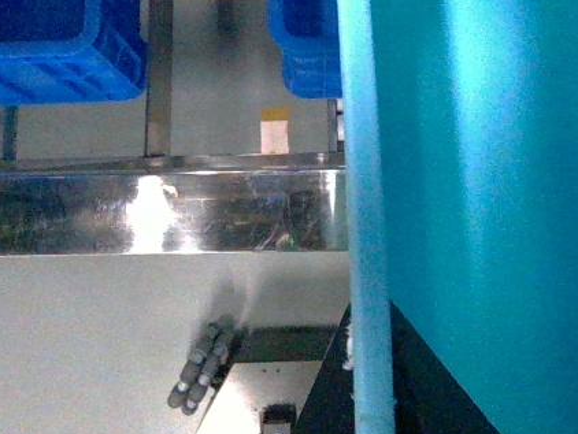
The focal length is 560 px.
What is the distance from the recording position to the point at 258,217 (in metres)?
0.22

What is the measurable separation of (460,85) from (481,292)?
6.1 centimetres

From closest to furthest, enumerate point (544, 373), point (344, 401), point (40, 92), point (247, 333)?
point (344, 401) < point (544, 373) < point (40, 92) < point (247, 333)

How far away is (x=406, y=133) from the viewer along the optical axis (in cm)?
16.0

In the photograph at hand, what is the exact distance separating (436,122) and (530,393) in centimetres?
8.0

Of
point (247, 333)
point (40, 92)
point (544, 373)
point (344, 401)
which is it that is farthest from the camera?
point (247, 333)

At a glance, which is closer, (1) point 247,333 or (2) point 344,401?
(2) point 344,401

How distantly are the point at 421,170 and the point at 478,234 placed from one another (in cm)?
2.5

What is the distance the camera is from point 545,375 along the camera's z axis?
0.494ft

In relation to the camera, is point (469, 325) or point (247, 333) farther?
point (247, 333)

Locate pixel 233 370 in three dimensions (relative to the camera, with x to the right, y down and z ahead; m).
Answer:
(-0.084, 0.233, 0.852)

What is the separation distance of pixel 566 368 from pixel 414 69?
9.5 centimetres

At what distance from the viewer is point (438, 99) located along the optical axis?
0.525 feet

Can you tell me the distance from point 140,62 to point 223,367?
52.1 cm

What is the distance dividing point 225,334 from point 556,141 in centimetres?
85.8

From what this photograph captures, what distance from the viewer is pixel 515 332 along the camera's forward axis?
15.2 centimetres

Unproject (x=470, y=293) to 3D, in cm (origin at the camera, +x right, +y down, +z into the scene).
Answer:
(5.1, 2.2, 15.4)

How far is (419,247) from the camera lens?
0.15 meters

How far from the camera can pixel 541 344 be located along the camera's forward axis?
152 millimetres

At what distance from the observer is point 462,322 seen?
152mm

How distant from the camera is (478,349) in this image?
0.15m

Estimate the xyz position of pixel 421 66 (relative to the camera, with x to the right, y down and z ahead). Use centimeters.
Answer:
(3.9, -4.4, 16.0)
